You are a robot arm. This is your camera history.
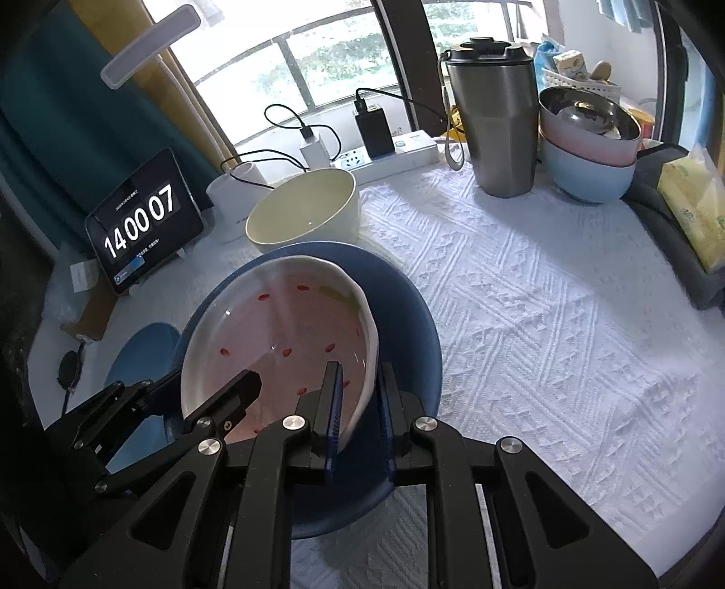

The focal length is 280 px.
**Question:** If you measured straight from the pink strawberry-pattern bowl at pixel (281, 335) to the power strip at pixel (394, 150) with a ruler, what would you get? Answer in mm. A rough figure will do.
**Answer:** Around 291 millimetres

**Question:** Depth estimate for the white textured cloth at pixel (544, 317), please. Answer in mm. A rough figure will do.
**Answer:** Around 175 millimetres

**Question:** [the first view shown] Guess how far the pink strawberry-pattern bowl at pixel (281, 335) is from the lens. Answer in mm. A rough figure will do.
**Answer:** Around 169 millimetres

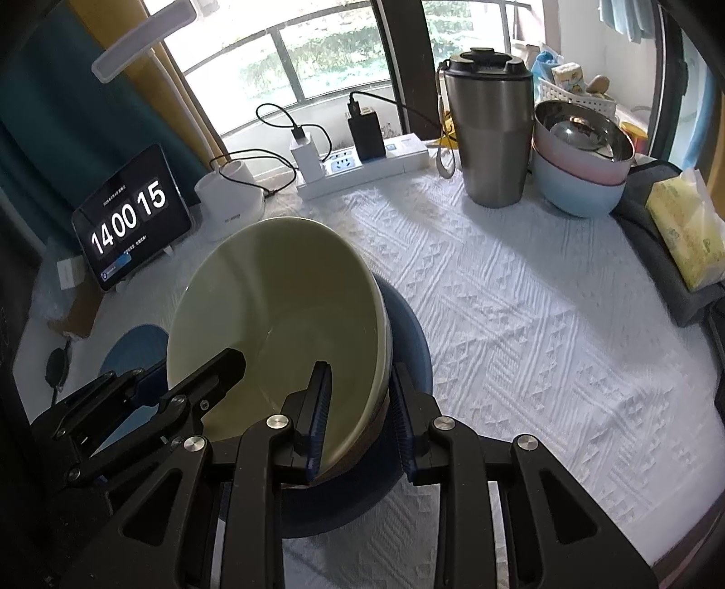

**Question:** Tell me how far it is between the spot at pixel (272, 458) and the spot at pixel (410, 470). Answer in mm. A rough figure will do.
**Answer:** Around 38 millimetres

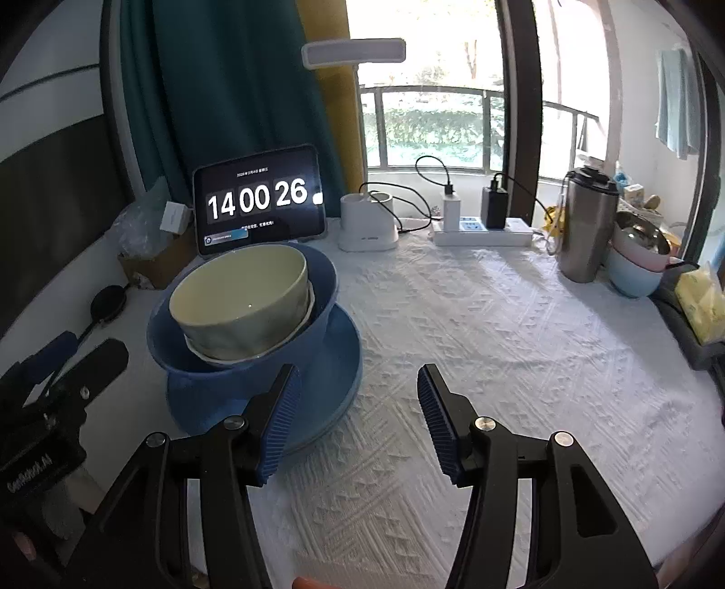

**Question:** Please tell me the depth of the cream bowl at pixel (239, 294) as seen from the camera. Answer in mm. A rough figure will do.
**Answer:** Around 242 millimetres

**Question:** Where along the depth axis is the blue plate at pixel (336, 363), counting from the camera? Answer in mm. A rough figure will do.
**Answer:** Around 256 millimetres

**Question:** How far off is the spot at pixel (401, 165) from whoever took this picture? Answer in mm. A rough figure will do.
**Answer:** Around 1854 millimetres

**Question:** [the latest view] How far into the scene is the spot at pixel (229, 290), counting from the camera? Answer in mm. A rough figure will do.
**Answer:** Around 238 millimetres

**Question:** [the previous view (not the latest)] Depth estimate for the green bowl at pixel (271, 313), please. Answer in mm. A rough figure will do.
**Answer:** Around 161 millimetres

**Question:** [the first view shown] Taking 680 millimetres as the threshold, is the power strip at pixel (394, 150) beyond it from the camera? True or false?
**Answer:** False

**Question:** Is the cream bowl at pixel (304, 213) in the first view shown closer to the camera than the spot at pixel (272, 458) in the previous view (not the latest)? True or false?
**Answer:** False

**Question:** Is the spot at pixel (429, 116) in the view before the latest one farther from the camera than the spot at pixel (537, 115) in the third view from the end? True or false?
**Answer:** True

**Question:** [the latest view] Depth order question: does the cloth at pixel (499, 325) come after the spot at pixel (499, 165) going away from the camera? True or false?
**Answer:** False

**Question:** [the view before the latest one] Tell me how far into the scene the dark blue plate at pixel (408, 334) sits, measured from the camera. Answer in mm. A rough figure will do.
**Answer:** Around 130 millimetres

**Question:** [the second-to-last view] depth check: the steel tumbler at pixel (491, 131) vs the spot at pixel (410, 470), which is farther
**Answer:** The steel tumbler at pixel (491, 131)

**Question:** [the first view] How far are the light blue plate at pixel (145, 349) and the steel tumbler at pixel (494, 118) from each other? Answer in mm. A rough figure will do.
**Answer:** Around 448 millimetres

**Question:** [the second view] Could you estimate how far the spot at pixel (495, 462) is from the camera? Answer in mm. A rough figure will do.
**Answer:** Around 62 millimetres

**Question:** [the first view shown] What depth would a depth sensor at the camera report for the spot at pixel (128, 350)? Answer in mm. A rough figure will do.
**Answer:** Around 253 millimetres

